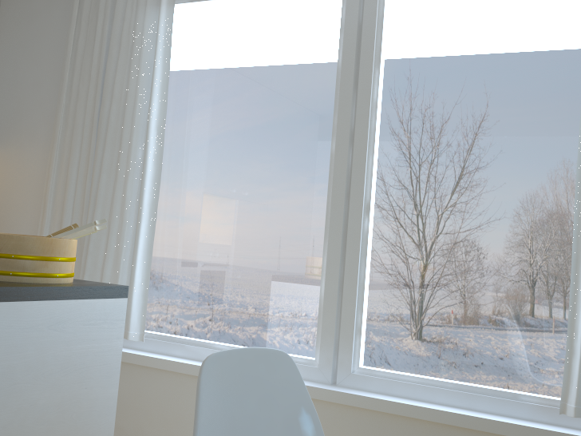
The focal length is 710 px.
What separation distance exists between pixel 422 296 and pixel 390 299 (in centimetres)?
14

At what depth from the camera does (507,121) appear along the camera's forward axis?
9.66 feet

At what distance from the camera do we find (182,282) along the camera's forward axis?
356 cm

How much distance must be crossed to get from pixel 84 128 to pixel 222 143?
780 millimetres

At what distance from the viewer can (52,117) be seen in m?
3.92

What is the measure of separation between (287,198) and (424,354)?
3.07 feet

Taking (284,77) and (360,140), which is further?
(284,77)

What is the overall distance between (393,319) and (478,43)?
123 centimetres

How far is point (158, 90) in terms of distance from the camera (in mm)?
3552

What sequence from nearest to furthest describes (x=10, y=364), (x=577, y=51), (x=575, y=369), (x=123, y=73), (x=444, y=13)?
1. (x=10, y=364)
2. (x=575, y=369)
3. (x=577, y=51)
4. (x=444, y=13)
5. (x=123, y=73)

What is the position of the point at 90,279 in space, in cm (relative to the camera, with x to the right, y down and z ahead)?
(-101, 31, 354)

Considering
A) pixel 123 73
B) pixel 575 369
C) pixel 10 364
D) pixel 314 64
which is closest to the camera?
pixel 10 364

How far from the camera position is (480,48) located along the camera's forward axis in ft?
9.89

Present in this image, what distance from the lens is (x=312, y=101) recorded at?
10.9 ft

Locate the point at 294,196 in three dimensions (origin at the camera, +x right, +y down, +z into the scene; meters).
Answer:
(0.02, -0.10, 3.33)

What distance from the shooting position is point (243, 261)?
342 cm

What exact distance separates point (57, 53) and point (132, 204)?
3.60 ft

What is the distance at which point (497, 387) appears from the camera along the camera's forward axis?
2888mm

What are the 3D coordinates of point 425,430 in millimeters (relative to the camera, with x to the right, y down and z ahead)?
(538, 847, 2903)

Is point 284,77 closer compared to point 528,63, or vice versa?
point 528,63

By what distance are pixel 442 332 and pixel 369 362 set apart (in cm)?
35

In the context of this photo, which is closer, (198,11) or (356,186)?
(356,186)

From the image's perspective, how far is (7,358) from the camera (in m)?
1.88
